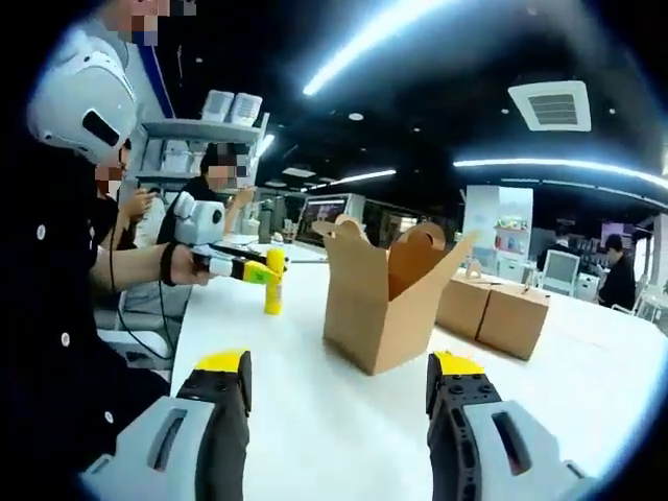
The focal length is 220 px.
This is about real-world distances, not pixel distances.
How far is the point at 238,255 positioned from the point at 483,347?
40.1 cm

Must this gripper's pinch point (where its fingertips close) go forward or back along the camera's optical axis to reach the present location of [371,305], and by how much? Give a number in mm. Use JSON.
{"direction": "forward", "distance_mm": 67}

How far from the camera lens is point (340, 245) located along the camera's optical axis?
212mm

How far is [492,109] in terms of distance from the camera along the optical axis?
1.706 m

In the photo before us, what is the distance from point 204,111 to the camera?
64.80 inches

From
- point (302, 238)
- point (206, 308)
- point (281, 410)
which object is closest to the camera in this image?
point (281, 410)

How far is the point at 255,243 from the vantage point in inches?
42.90

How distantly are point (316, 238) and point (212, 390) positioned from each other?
2.775ft

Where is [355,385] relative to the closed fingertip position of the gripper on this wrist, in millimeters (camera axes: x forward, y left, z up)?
(49, -4, -69)

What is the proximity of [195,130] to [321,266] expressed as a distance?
7.504ft

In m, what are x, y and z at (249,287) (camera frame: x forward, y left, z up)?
(0.414, 0.179, -0.071)

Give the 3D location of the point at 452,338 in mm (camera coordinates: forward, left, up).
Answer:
(278, -168, -129)

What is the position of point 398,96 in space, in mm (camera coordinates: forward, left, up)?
(2148, -726, 1914)

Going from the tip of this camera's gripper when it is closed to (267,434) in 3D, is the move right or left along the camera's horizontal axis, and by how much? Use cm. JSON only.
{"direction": "left", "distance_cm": 6.0}

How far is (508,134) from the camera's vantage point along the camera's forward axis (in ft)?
6.668

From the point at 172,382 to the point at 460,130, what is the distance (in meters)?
3.591

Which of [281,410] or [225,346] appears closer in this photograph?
[281,410]

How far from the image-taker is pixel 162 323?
603 mm

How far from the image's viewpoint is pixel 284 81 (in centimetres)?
217.8

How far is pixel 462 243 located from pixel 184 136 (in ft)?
9.513

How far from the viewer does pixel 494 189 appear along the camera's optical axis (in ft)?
13.532

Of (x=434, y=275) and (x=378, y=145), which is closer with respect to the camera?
(x=434, y=275)

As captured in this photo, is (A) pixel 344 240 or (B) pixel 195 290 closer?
(A) pixel 344 240

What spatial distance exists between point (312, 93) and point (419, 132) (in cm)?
172.4

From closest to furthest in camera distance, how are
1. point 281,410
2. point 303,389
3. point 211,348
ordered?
point 281,410 → point 303,389 → point 211,348

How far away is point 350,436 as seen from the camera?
115 millimetres

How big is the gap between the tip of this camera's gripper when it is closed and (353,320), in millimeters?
89
